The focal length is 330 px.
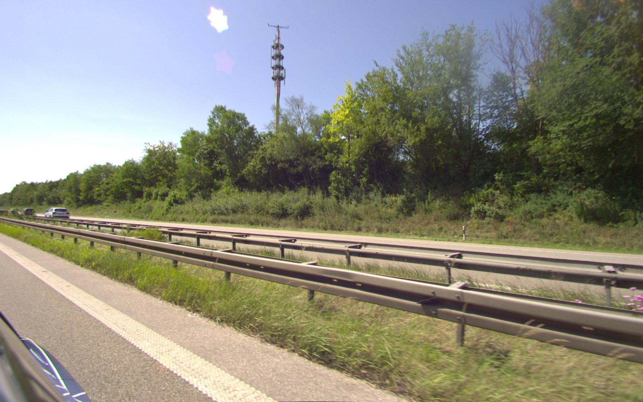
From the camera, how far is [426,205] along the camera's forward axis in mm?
28539

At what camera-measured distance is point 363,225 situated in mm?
30165

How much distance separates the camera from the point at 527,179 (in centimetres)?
2554

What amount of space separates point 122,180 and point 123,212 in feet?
32.3

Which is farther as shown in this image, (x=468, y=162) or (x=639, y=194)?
(x=468, y=162)

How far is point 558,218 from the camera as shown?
2200 centimetres

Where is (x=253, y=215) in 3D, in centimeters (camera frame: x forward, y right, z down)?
(4036, -768, 188)

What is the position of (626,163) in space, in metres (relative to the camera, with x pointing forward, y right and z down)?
(19.89, 18.46, -2.09)

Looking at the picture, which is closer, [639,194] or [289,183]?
[639,194]

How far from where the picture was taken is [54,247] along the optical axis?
1154 centimetres

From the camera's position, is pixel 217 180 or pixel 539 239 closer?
pixel 539 239

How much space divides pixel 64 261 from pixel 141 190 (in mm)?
75033

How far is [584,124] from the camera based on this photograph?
23.2 m

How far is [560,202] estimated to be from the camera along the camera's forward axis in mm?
22722

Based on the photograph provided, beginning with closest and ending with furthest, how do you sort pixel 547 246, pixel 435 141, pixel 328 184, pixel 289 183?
1. pixel 547 246
2. pixel 435 141
3. pixel 328 184
4. pixel 289 183

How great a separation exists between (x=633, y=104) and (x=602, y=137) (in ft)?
6.82

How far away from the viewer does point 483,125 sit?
30.2m

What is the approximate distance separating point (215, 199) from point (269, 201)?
12.0 metres

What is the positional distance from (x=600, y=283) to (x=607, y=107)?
64.8ft

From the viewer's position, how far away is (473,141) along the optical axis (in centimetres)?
2832

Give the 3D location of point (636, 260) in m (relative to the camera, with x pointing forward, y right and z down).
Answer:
(12.96, 12.40, 2.27)

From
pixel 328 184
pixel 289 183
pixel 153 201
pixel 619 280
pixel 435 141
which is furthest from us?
pixel 153 201

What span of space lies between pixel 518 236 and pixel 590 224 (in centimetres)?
392
